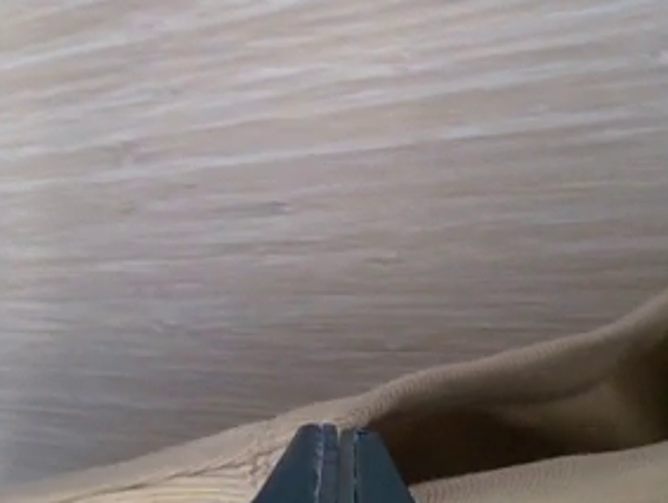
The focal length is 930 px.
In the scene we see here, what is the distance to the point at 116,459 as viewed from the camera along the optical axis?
1.438 ft

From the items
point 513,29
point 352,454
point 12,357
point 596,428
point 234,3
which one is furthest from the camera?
point 12,357

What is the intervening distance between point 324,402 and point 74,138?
18.8 centimetres

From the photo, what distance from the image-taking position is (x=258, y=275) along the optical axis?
39.4cm

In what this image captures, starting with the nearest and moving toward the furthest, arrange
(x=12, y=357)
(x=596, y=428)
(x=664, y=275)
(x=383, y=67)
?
(x=596, y=428), (x=664, y=275), (x=383, y=67), (x=12, y=357)

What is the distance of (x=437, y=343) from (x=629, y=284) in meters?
0.07

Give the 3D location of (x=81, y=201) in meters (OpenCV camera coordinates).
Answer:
(-0.122, -0.023, 0.453)

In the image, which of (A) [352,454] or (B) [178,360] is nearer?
(A) [352,454]

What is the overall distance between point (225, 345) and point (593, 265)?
0.545 feet

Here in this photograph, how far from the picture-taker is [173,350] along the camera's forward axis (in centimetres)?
42.0

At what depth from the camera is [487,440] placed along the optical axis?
0.29 metres

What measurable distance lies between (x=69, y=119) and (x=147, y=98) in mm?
52

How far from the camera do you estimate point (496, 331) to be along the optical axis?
0.33 meters

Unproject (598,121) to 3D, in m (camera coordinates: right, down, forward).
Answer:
(0.090, -0.044, 0.316)

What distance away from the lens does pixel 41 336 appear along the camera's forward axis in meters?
0.47

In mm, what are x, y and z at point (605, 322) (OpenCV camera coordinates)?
(93, 24, 312)

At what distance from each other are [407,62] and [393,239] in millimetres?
67

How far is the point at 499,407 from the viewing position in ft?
0.92

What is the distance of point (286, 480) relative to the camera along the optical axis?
0.364ft

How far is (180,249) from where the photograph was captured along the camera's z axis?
41.7 centimetres

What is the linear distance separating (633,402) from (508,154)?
0.331 ft

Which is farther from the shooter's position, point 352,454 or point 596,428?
point 596,428

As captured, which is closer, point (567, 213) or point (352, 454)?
point (352, 454)
